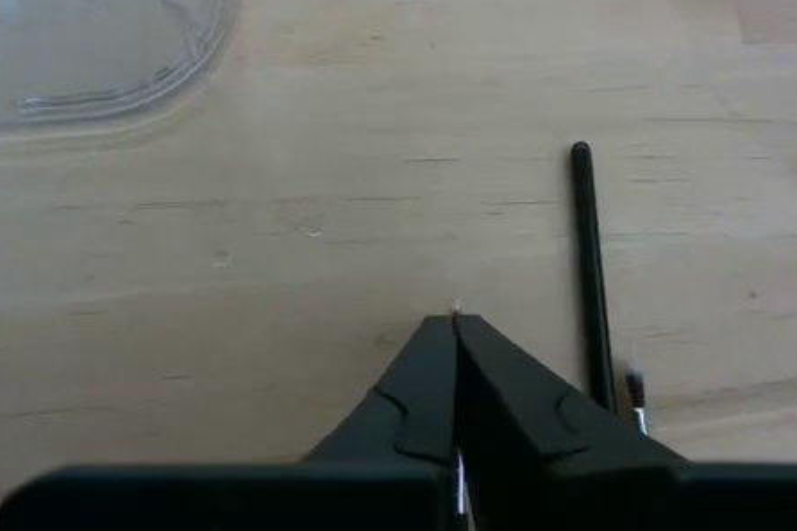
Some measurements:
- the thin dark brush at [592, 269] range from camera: 0.112m
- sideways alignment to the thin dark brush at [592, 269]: right: 0.027m
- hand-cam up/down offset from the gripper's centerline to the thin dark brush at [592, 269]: up: 0.012m
